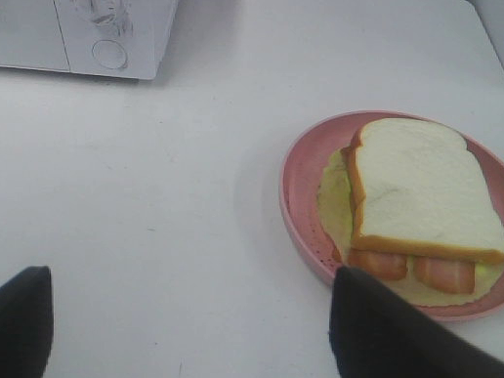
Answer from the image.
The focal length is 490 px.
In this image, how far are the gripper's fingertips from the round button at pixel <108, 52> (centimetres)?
42.0
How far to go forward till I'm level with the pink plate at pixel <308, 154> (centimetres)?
32.7
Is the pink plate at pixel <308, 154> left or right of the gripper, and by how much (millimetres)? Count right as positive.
113
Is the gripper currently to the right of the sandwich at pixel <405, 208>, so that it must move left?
no
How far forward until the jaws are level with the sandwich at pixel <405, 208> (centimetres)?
23.8
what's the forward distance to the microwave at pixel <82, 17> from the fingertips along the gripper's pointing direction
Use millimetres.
395
